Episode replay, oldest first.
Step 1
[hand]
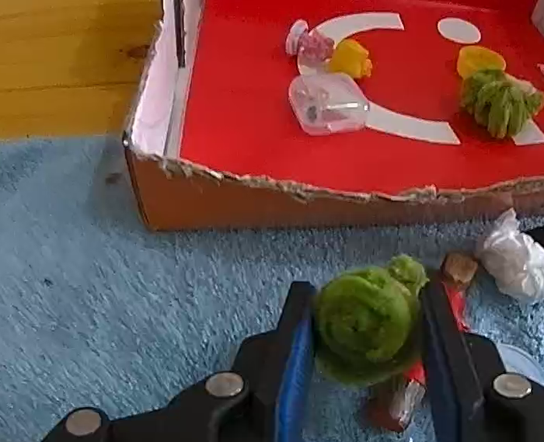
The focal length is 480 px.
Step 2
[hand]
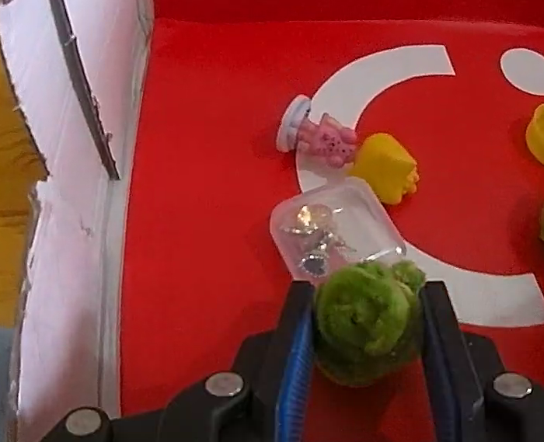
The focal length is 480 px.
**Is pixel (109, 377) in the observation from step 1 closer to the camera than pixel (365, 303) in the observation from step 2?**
no

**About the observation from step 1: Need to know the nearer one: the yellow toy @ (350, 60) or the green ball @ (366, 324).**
green ball

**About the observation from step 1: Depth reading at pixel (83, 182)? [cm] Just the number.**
20.4

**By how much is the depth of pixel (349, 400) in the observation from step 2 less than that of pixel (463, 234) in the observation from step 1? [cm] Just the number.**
7.0

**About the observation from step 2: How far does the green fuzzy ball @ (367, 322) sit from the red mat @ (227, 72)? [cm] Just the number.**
12.8

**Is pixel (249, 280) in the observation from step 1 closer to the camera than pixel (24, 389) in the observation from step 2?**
no

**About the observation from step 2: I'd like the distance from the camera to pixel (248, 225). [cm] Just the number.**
15.6

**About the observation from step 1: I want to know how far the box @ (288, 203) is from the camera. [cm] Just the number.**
16.3

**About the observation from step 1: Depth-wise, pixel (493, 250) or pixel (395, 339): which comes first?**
pixel (395, 339)

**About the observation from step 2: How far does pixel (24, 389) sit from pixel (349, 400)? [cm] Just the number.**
8.3

